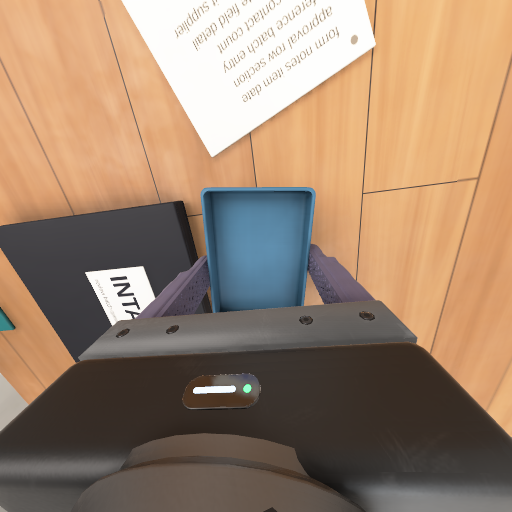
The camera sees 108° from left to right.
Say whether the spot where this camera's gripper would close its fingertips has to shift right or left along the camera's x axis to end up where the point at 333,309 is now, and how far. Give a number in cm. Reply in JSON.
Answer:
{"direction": "right", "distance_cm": 2.7}

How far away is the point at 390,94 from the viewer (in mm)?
178

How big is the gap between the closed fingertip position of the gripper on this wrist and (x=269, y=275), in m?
0.019

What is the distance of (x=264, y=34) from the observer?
16.5 centimetres

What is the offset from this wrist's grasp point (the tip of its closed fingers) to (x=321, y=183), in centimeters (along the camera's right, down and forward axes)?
(7.2, -8.8, 2.4)

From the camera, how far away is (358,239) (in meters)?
0.230

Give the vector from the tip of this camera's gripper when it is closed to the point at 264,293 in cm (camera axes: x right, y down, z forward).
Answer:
(0.7, 3.5, 1.0)

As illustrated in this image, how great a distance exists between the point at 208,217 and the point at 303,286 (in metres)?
0.105

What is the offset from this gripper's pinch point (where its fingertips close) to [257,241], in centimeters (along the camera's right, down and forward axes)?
(-0.1, -1.9, -1.0)

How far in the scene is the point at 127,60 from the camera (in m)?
0.179

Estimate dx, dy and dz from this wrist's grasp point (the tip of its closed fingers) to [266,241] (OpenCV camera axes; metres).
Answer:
(0.008, -0.019, -0.011)

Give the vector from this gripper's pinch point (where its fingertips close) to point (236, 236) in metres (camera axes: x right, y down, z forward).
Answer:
(-0.021, -0.024, -0.011)

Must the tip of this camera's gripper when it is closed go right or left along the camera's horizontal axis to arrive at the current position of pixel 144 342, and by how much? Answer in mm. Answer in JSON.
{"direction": "left", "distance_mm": 42}

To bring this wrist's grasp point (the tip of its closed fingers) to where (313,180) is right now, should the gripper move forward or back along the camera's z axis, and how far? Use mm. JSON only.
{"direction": "forward", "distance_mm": 23}

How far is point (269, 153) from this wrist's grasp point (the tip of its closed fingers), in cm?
11.9

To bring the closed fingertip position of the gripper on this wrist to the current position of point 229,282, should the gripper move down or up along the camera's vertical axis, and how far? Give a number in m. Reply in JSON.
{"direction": "down", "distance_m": 0.023}

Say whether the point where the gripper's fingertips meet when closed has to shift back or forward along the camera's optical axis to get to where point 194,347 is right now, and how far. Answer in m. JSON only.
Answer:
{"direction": "back", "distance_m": 0.125}

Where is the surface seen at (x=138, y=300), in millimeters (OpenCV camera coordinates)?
(-158, 60, 247)

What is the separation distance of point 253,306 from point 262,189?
12.3 centimetres

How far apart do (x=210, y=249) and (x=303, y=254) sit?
8.4cm
